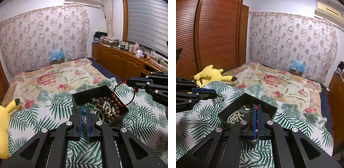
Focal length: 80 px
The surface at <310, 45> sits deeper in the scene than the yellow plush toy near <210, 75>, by 30.8 inches.
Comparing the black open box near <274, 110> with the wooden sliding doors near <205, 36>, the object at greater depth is the wooden sliding doors.
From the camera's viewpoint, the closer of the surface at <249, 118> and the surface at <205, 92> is the surface at <249, 118>.
